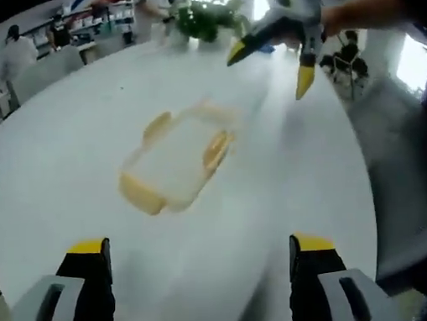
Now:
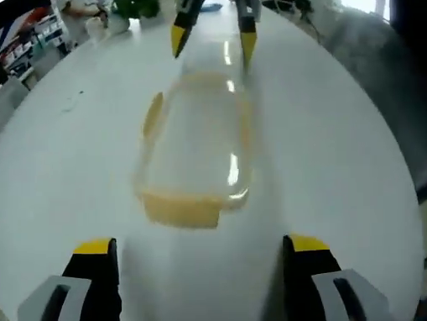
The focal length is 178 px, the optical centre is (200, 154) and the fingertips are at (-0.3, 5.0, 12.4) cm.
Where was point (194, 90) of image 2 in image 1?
[202, 118]
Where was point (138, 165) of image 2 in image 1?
[130, 156]
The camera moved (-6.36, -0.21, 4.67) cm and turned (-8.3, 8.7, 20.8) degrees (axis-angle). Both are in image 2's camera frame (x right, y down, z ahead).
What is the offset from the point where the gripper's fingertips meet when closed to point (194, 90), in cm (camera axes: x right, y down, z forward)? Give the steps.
Match in image 1: (202, 118)
Lens distortion: small
Corrected for the turn = (202, 118) rotated by (8.3, -8.7, -20.8) degrees = (156, 97)
Shift in x = 156 - 194 = -38 px
Pixels from centre = 156 - 200 = -44 px
Depth = (focal length · move right - pixels from centre · move ahead) / shift = (178 · (-6.36) - (-44) · 4.67) / (-38) = (-1132.08 - (-205.48)) / (-38) = -926.6 / (-38) = 24.4 cm
Right of the camera ≈ -0.9 cm
Down from the camera ≈ -9.2 cm
From the fingertips = (right, down, depth) - fingertips = (-0.9, -9.2, 24.4) - (-0.3, 5.0, 12.4) = (-0.6, -14.2, 12.0) cm
Between the fingers? no
